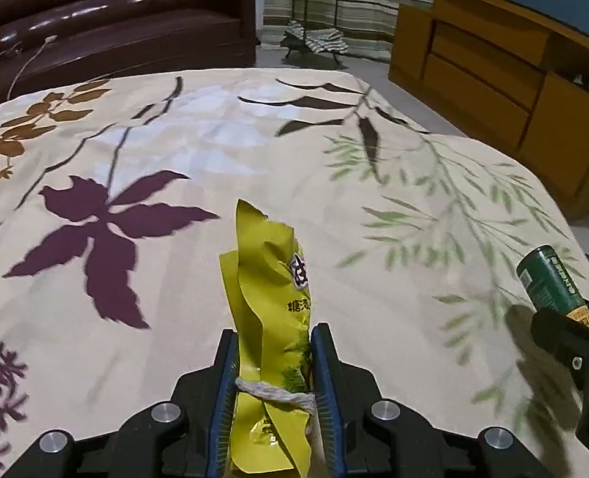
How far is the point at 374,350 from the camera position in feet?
0.53

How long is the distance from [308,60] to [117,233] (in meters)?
2.29

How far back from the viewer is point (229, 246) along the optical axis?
0.20m

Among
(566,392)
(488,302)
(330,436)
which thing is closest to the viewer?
(330,436)

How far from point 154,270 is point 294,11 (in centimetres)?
241.0

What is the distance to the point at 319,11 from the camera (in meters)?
2.07

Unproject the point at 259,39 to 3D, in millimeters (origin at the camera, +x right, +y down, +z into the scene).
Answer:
(-225, -1391, 2357)

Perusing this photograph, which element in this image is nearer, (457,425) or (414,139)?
(457,425)

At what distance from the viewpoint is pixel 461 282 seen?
195 millimetres

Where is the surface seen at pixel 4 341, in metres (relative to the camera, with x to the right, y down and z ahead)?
(-0.144, 0.050, 0.142)

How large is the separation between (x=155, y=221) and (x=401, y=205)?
15.4 cm

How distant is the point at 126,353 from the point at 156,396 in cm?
2.6

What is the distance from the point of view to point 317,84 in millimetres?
414

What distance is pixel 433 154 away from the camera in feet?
0.95

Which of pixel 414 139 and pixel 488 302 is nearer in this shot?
pixel 488 302

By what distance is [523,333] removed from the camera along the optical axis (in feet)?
0.56

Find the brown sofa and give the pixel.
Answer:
[86,21]

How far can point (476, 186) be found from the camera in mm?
259
